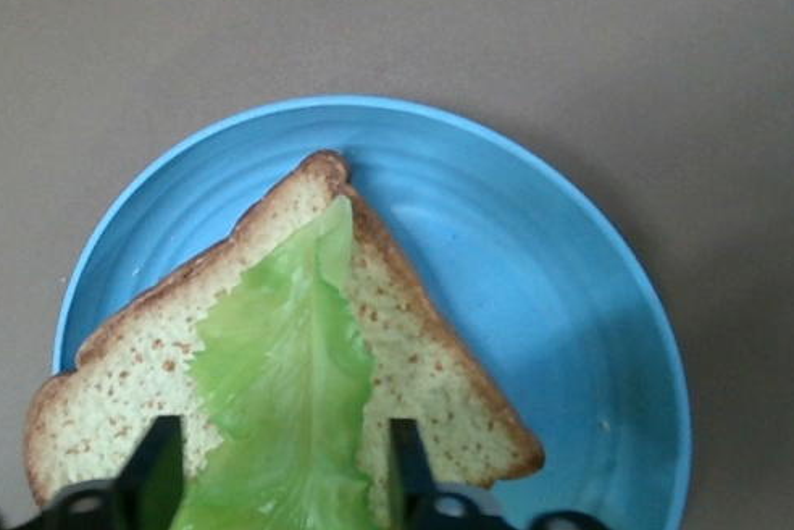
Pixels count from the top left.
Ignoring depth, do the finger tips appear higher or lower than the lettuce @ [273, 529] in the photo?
In the photo, the finger tips appear higher than the lettuce @ [273, 529].
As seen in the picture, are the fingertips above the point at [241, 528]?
Yes.
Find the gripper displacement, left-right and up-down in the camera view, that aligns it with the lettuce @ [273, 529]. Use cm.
Move the gripper 0.5 centimetres to the left and 2.8 centimetres down.
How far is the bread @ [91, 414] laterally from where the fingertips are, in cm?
Best guess: 6.4 centimetres to the left.
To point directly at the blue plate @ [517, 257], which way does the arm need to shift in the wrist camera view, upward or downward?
Camera frame says up.
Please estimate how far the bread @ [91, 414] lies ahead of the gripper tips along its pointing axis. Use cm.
3.1 centimetres in the pointing direction.
